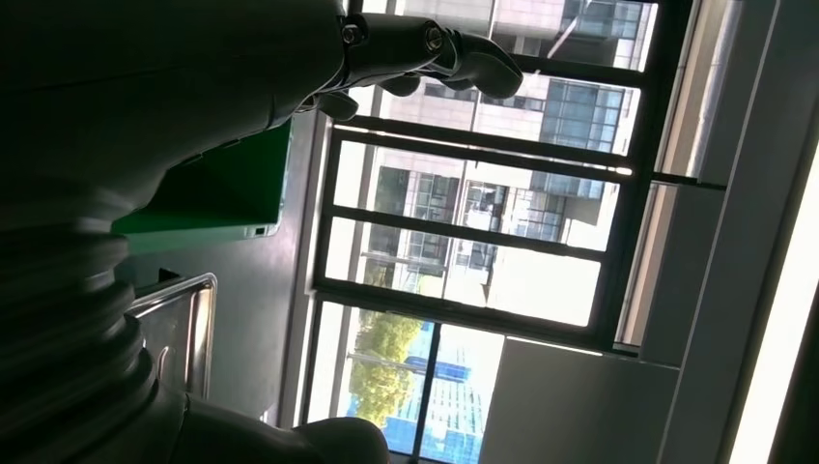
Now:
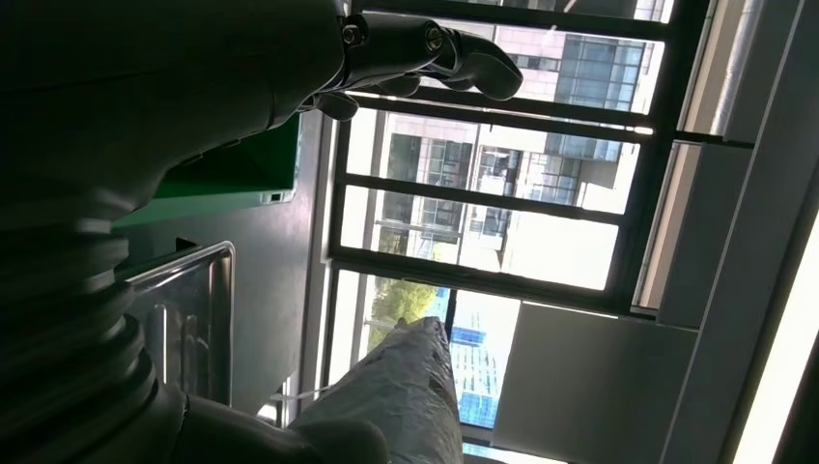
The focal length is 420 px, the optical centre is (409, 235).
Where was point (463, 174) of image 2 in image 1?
[449, 208]
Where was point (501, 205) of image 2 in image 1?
[487, 240]
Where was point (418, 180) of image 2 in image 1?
[405, 213]
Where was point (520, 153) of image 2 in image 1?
[506, 188]
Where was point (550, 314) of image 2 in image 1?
[534, 350]
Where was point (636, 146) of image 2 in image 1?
[617, 186]
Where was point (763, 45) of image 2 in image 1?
[731, 95]
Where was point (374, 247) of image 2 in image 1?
[359, 279]
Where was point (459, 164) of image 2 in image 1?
[446, 198]
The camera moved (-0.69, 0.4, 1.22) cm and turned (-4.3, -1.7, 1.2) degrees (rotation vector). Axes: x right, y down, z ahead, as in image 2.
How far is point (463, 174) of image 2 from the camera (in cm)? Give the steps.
Same point in image 1: (449, 208)
Lens distortion: small
Without the rotation = (449, 208) rotated by (4.3, 1.7, -1.2) degrees = (461, 175)
Disparity in x = 461 − 463 = -2 px, too small to triangulate
Estimated depth ≈ 198.3 cm
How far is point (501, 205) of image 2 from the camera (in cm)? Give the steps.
Same point in image 1: (487, 240)
Lens distortion: small
Without the rotation = (487, 240) rotated by (4.3, 1.7, -1.2) degrees = (500, 207)
Disparity in y = 207 − 205 = 2 px, too small to triangulate
Estimated depth ≈ 197.7 cm
